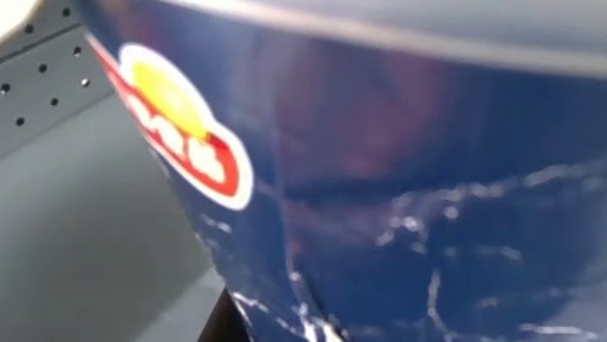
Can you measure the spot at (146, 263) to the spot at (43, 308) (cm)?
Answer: I'd say 5.3 cm.
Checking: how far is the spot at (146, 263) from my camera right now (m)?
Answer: Maybe 0.301 m.
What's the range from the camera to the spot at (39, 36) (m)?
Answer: Maybe 0.342 m.
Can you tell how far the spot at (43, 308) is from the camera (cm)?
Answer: 27.6 cm, roughly.
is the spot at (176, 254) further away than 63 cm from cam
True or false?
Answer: False
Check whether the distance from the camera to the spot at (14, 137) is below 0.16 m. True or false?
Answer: False
